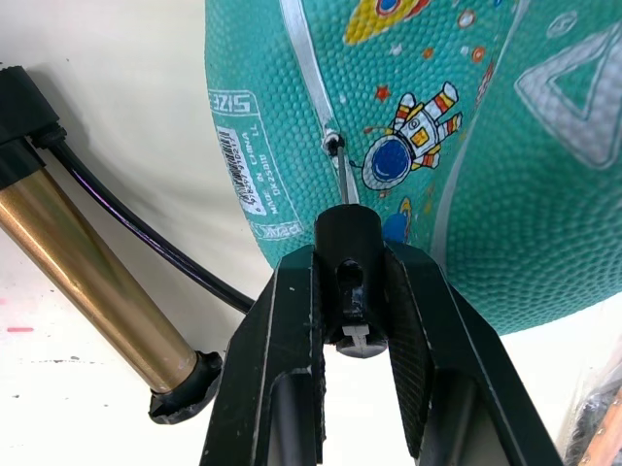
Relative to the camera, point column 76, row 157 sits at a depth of 0.175 meters.
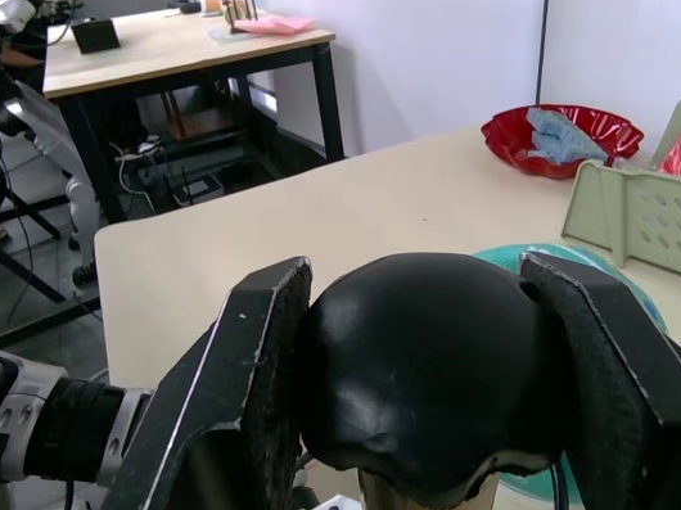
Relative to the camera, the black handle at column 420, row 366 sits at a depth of 0.070 meters.
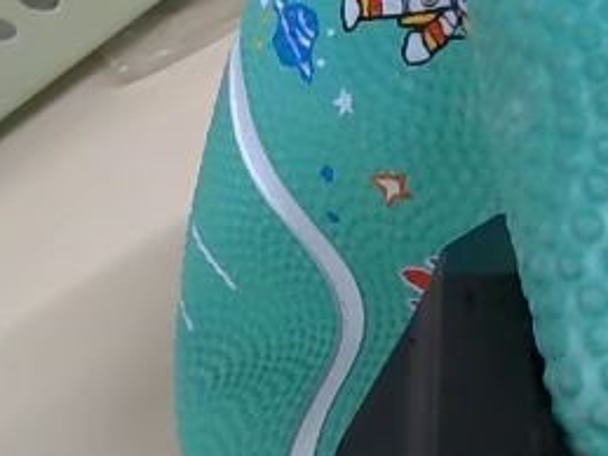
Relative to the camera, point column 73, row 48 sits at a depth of 0.327 meters.
